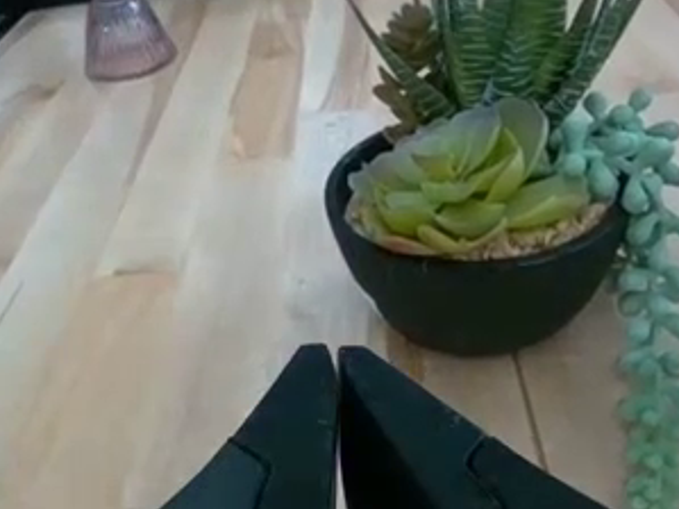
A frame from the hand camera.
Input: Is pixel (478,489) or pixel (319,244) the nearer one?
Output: pixel (478,489)
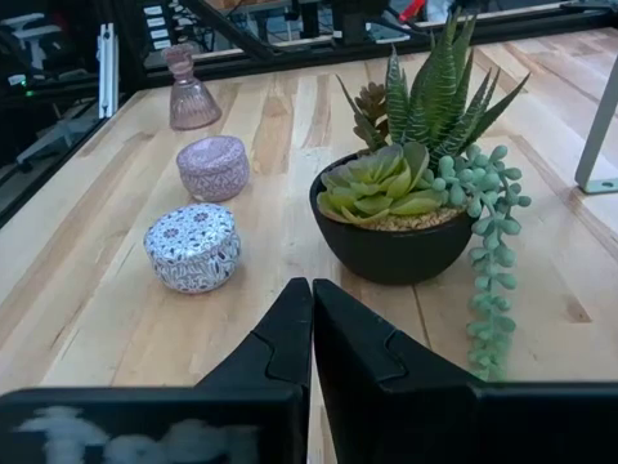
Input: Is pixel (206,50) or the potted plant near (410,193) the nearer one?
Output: the potted plant near (410,193)
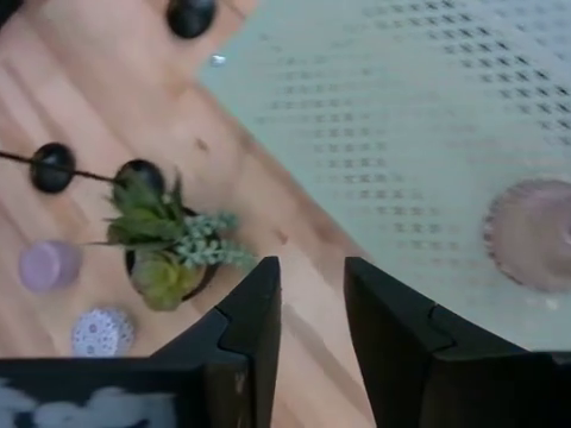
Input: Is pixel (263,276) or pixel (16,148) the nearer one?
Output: pixel (263,276)
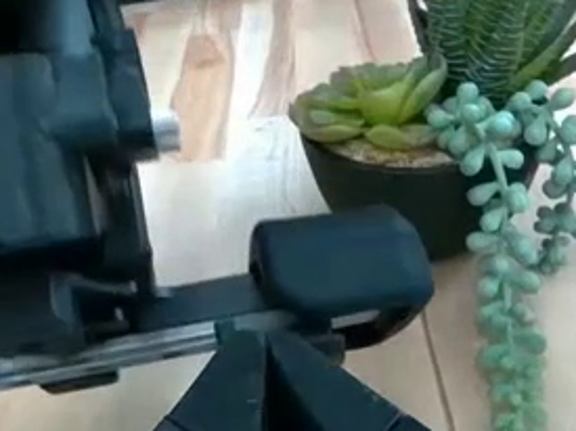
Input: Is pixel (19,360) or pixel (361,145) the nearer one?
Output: pixel (19,360)
